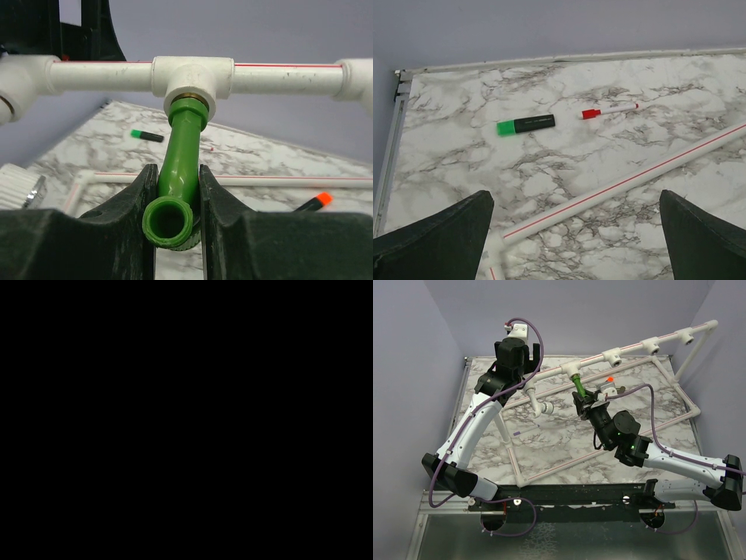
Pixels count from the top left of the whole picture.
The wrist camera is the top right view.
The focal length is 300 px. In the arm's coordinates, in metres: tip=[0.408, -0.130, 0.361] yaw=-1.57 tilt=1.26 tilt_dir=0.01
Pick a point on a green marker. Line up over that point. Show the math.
Green marker: pixel (526, 125)
Going straight down, the gripper lands at: (591, 254)
Offset right in the picture ≈ -0.115 m
Offset up in the picture ≈ 0.223 m
Picture right, in the arm's axes = (cos(yaw), sin(yaw)) = (cos(-1.57), sin(-1.57)) = (0.001, -1.000)
Picture up, in the arm's axes = (-sin(yaw), cos(yaw)) = (1.000, 0.001)
Move = offset right · picture right + offset up · picture up = -0.115 · (0.001, -1.000) + 0.223 · (1.000, 0.001) = (0.223, 0.115) m
Target = tip + move = (0.408, -0.130) + (0.223, 0.115) = (0.631, -0.015) m
Distance to move = √(0.223² + 0.115²) = 0.251 m
Lined up before moving (within 0.02 m)? 0.251 ≥ 0.02, so no
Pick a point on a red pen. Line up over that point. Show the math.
Red pen: pixel (609, 111)
Going straight down, the gripper lands at: (591, 254)
Offset right in the picture ≈ 0.036 m
Offset up in the picture ≈ 0.253 m
Picture right, in the arm's axes = (cos(yaw), sin(yaw)) = (cos(-1.57), sin(-1.57)) = (0.001, -1.000)
Picture up, in the arm's axes = (-sin(yaw), cos(yaw)) = (1.000, 0.001)
Move = offset right · picture right + offset up · picture up = 0.036 · (0.001, -1.000) + 0.253 · (1.000, 0.001) = (0.253, -0.036) m
Target = tip + move = (0.408, -0.130) + (0.253, -0.036) = (0.661, -0.166) m
Distance to move = √(0.253² + (-0.036)²) = 0.256 m
Lined up before moving (within 0.02 m)? 0.256 ≥ 0.02, so no
